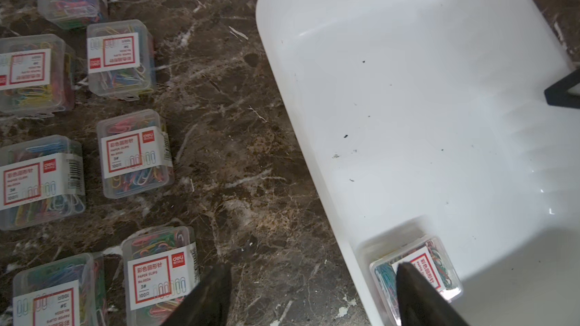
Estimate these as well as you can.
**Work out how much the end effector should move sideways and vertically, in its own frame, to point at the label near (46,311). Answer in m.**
left by 0.206 m / down by 0.099 m

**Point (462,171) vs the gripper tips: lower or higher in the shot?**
higher

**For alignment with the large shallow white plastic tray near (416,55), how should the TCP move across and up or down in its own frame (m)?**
right by 0.121 m / up by 0.054 m

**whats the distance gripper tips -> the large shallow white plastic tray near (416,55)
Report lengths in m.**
0.259 m

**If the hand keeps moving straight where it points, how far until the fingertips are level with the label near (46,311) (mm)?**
42 mm

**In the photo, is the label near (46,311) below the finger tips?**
yes

